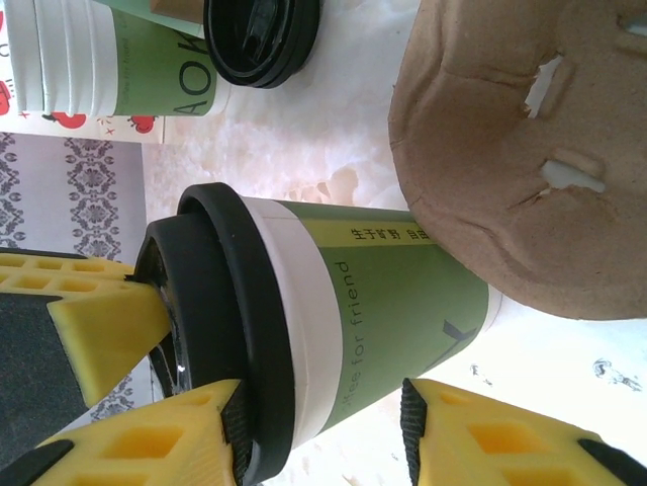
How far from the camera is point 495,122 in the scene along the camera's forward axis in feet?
0.462

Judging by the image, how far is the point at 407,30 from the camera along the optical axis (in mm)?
191

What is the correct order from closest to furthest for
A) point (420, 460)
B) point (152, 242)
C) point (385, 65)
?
point (420, 460) < point (152, 242) < point (385, 65)

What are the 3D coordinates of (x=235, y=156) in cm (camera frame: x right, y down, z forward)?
(-8.1, -8.3, 36.2)

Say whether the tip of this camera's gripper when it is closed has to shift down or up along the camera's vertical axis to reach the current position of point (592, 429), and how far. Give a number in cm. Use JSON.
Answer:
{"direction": "down", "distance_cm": 3.0}

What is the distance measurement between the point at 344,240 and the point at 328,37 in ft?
0.571

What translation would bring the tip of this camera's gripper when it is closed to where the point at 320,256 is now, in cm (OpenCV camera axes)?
(-0.1, -3.3, 1.7)

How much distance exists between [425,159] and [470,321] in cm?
6.3

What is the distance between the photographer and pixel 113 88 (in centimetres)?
29.7

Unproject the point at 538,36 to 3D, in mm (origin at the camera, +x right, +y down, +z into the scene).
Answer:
(69, -68, 127)

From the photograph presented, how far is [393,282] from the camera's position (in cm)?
12.2

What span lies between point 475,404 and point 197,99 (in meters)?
0.342

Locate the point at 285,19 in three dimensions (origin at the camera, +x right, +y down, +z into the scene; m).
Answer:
(-0.022, -0.131, 0.227)

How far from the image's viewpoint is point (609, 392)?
13.6 cm

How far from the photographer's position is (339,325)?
0.106 meters

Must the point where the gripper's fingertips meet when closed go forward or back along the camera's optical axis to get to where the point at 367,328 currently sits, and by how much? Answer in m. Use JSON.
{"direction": "forward", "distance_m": 0.019}

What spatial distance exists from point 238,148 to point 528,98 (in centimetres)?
26.1

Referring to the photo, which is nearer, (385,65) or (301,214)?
(301,214)

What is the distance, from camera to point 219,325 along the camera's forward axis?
9.3 centimetres

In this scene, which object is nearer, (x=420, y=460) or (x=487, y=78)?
(x=420, y=460)

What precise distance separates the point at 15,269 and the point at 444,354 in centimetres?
14.8

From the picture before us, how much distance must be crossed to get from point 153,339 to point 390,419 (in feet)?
0.491

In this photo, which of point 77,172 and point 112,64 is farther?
point 77,172

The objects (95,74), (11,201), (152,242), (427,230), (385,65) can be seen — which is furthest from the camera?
(11,201)

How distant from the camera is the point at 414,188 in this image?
5.61 inches

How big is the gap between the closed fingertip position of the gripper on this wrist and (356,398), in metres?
0.027

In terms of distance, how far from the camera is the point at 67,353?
0.112 metres
